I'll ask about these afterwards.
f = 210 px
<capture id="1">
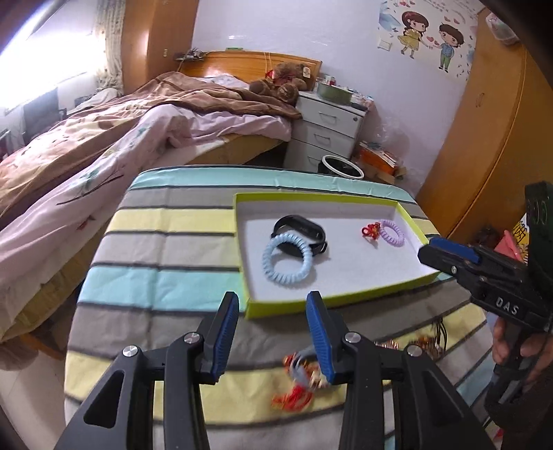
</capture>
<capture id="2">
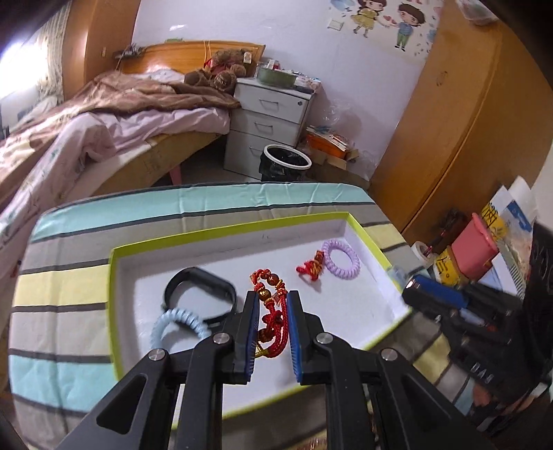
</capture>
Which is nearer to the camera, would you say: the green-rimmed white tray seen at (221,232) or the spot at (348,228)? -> green-rimmed white tray seen at (221,232)
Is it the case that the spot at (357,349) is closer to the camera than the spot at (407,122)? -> Yes
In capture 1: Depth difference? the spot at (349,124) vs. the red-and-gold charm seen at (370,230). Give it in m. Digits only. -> 0.705
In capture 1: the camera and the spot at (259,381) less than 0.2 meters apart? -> Yes
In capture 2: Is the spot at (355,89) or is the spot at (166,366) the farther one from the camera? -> spot at (355,89)
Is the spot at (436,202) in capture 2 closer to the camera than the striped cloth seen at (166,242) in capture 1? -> No
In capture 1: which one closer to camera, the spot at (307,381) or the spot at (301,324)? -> spot at (307,381)
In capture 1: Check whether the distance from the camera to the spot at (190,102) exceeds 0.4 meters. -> Yes
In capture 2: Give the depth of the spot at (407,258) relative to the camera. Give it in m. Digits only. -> 0.289
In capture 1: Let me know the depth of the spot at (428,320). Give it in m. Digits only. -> 0.206
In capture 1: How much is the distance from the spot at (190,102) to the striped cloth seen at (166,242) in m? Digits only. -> 0.735
